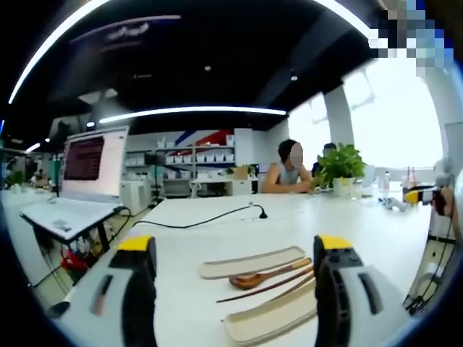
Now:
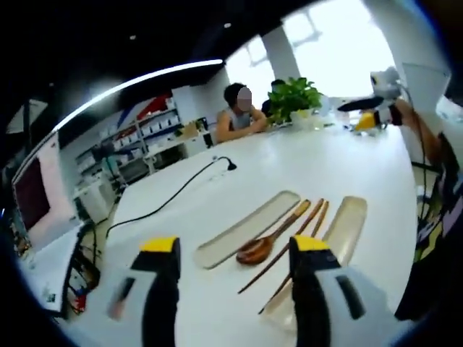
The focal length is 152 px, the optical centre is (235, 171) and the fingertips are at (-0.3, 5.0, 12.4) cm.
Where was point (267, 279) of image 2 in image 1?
[245, 301]
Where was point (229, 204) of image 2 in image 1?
[246, 243]
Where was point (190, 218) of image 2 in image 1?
[210, 242]
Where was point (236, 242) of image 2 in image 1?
[237, 269]
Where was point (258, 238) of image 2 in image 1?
[255, 273]
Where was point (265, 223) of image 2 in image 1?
[267, 264]
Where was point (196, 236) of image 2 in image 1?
[208, 254]
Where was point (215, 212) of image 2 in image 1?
[232, 244]
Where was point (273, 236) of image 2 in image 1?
[267, 275]
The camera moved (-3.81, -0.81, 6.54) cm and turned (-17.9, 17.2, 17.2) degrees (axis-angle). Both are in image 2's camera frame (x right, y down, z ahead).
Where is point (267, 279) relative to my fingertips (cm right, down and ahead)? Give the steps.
Same point in image 1: (245, 301)
Lens distortion: too large to triangulate
Estimated depth ~ 16.4 cm
Right of the camera ~ 4.3 cm
Down from the camera ~ 14.7 cm
From the fingertips = (right, down, depth) - fingertips = (4.3, 14.7, 16.4) - (-0.3, 5.0, 12.4) = (4.6, 9.7, 4.0) cm
Between the fingers? no
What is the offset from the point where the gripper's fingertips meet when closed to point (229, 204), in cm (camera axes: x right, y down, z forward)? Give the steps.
Same point in image 1: (246, 243)
Lens distortion: too large to triangulate
Estimated depth ~ 36.7 cm
Right of the camera ~ -1.5 cm
Down from the camera ~ 8.2 cm
From the fingertips = (right, down, depth) - fingertips = (-1.5, 8.2, 36.7) - (-0.3, 5.0, 12.4) = (-1.2, 3.2, 24.3) cm
Between the fingers? no
